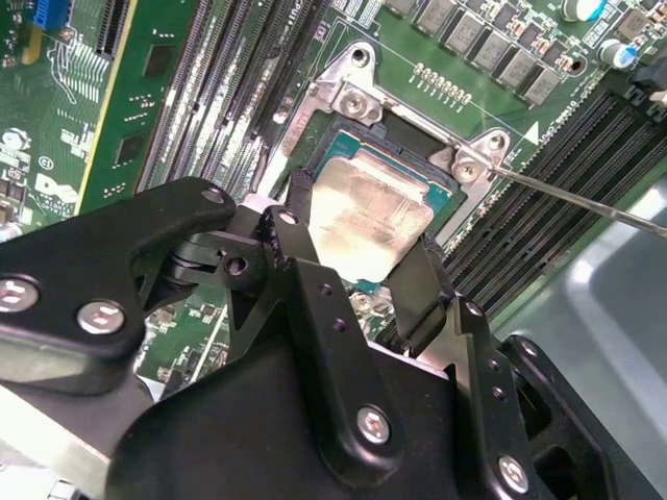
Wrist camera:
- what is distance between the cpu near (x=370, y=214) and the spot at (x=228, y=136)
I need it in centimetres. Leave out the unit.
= 5.6
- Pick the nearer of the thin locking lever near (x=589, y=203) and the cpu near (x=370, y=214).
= thin locking lever
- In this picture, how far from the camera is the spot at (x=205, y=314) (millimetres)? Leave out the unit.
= 192
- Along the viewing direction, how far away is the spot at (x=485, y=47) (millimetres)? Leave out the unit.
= 121
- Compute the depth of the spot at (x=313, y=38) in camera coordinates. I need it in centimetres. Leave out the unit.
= 12.7
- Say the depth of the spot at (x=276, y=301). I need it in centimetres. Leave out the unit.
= 9.1
